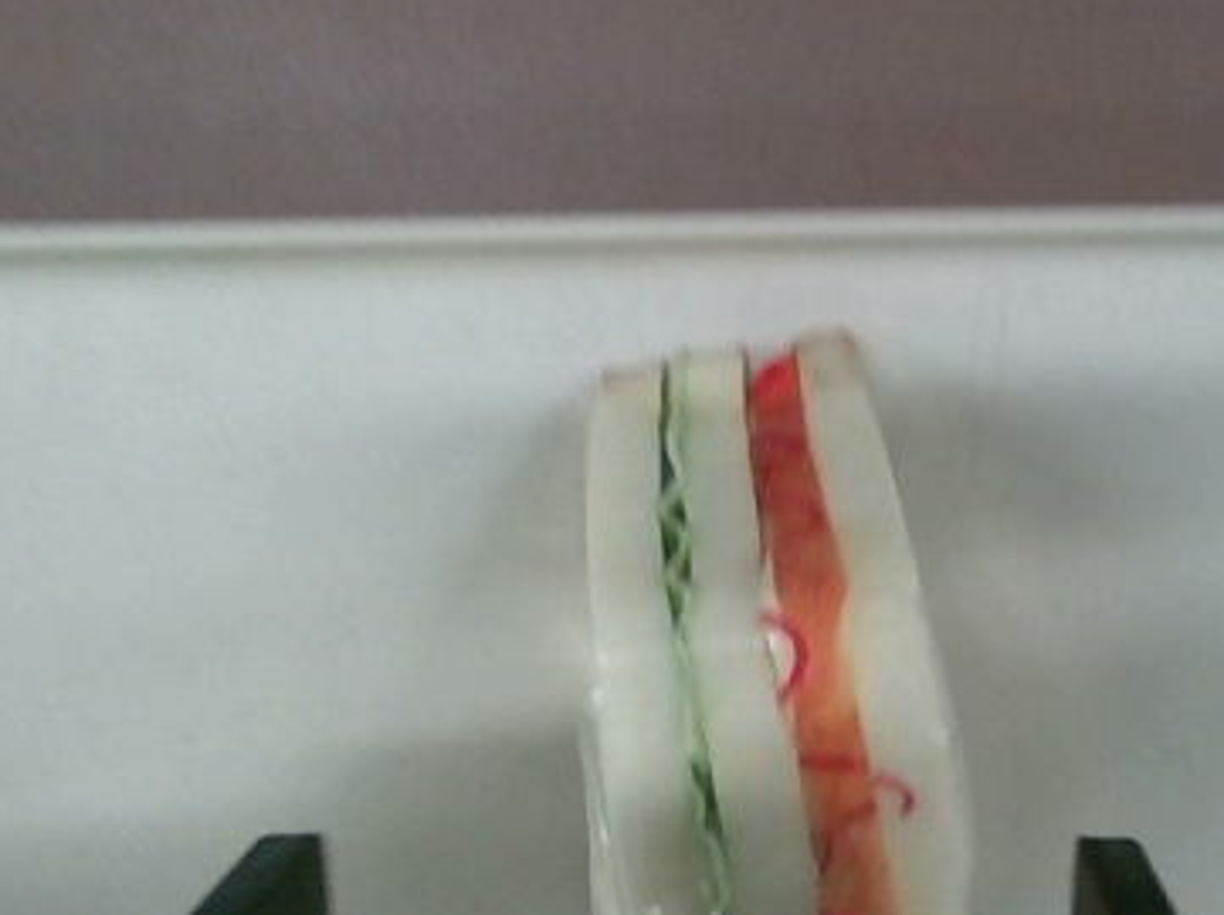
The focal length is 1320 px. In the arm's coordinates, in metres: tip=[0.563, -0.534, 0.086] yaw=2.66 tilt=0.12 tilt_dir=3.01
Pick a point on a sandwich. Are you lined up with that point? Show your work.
Sandwich: at (774, 798)
Going straight down, the gripper lands at: (707, 817)
Offset right in the picture ≈ 0.009 m
Offset up in the picture ≈ 0.002 m
Picture right, in the arm's axes = (cos(yaw), sin(yaw)) = (cos(2.66), sin(2.66)) = (-0.886, 0.463)
Picture up, in the arm's axes = (-sin(yaw), cos(yaw)) = (-0.463, -0.886)
Move = offset right · picture right + offset up · picture up = 0.009 · (-0.886, 0.463) + 0.002 · (-0.463, -0.886) = (-0.009, 0.002) m
New position = tip + move = (0.563, -0.534) + (-0.009, 0.002) = (0.554, -0.532) m
Length of the move = √((-0.009)² + 0.002²) = 0.009 m
Lined up (within 0.02 m)? 0.009 < 0.02, so yes
